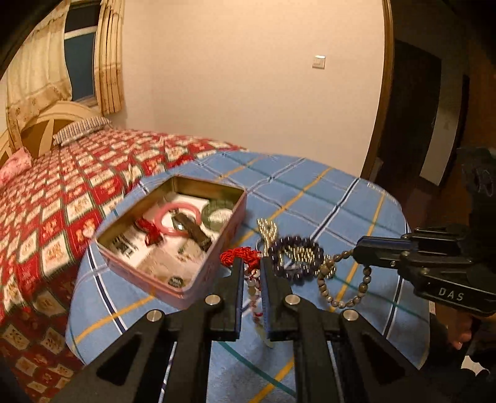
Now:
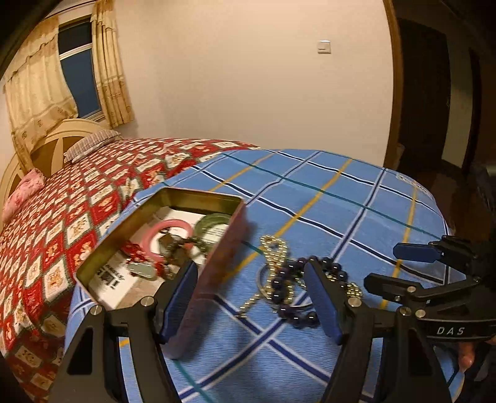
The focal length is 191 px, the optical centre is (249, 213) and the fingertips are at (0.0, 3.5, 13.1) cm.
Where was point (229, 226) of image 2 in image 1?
[234, 211]
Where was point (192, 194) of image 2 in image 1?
[200, 183]
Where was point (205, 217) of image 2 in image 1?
[210, 202]
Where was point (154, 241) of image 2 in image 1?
[165, 218]
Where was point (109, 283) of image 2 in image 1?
[124, 252]
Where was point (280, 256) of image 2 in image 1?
[271, 235]
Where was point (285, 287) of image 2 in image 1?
[277, 255]
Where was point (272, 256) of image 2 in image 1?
[266, 234]
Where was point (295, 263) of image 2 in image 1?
[284, 240]
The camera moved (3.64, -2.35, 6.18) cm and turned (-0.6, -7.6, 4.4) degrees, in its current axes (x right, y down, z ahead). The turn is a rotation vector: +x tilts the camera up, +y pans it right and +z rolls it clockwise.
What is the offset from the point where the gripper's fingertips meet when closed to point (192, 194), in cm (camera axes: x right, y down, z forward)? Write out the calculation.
In image 1: (200, 183)
Lens distortion: small
Corrected for the turn = (200, 183) rotated by (0.6, 7.6, -4.4) degrees = (224, 185)
Shift in x = 224 − 192 = 32 px
Pixels from centre = 224 − 249 = -25 px
Depth = (focal length × move right − pixels from centre × move ahead) ÷ shift = (191 × 3.64 − (-25) × 6.18) ÷ 32 = (695.24 − (-154.5)) ÷ 32 = 849.74 ÷ 32 = 26.6 cm
Right of the camera ≈ -8.2 cm
Down from the camera ≈ -2.8 cm
From the fingertips = (right, down, depth) − fingertips = (-8.2, -2.8, 26.6) − (0.0, 3.5, 13.1) = (-8.2, -6.3, 13.5) cm
Between the fingers? no
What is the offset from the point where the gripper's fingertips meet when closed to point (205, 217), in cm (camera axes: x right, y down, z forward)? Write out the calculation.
In image 1: (210, 202)
Lens distortion: small
Corrected for the turn = (210, 202) rotated by (0.6, 7.6, -4.4) degrees = (235, 202)
Shift in x = 235 − 205 = 30 px
Pixels from centre = 235 − 249 = -14 px
Depth = (focal length × move right − pixels from centre × move ahead) ÷ shift = (191 × 3.64 − (-14) × 6.18) ÷ 30 = (695.24 − (-86.52)) ÷ 30 = 781.76 ÷ 30 = 26.1 cm
Right of the camera ≈ -6.2 cm
Down from the camera ≈ 0.5 cm
From the fingertips = (right, down, depth) − fingertips = (-6.2, 0.5, 26.1) − (0.0, 3.5, 13.1) = (-6.2, -3.0, 13.0) cm
Between the fingers? no
